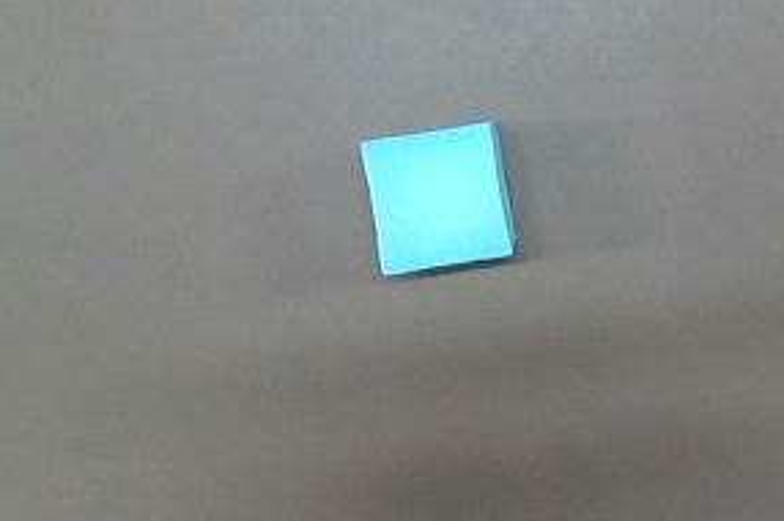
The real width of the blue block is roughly 6.1 cm.
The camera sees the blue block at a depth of 47.6 cm.
